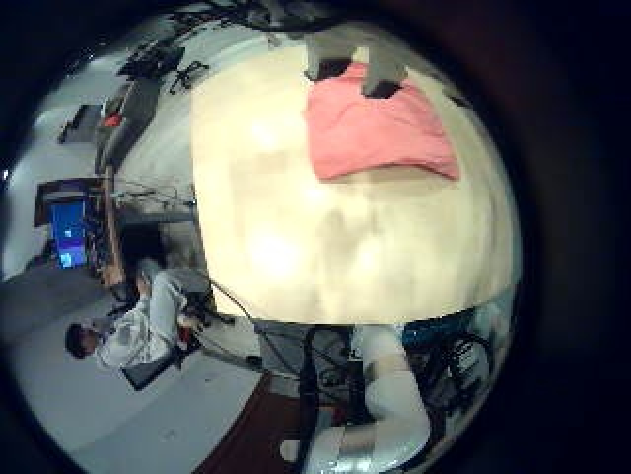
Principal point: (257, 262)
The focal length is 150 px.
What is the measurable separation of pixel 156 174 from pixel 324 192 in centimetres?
224.2

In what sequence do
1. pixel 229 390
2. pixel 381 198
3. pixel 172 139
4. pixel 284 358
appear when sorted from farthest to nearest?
1. pixel 172 139
2. pixel 229 390
3. pixel 284 358
4. pixel 381 198

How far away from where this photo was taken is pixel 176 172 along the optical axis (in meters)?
1.384

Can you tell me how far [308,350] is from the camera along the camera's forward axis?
0.259 metres

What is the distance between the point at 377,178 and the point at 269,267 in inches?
10.85

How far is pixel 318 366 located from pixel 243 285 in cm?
51.0

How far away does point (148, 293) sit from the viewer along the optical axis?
856 millimetres

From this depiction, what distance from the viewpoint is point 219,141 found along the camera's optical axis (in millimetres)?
292

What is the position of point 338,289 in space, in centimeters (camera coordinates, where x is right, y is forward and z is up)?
(15.8, 26.7, -5.2)

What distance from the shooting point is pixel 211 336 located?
1.708 meters

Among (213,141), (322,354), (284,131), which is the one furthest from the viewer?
(322,354)

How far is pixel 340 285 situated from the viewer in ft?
0.867

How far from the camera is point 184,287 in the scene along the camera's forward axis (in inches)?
33.08

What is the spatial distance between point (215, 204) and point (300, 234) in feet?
0.706

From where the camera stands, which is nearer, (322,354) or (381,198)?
(381,198)

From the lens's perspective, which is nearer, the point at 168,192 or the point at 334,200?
the point at 334,200

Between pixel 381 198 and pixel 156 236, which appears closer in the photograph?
pixel 381 198

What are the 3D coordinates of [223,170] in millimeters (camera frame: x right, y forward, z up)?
(-81, 308, 217)

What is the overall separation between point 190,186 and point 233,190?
4.485 ft

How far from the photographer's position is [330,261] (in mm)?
263

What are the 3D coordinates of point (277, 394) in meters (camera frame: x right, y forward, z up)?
(0.179, 1.091, -1.239)

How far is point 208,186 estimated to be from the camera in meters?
0.337

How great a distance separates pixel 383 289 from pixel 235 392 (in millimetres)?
1597
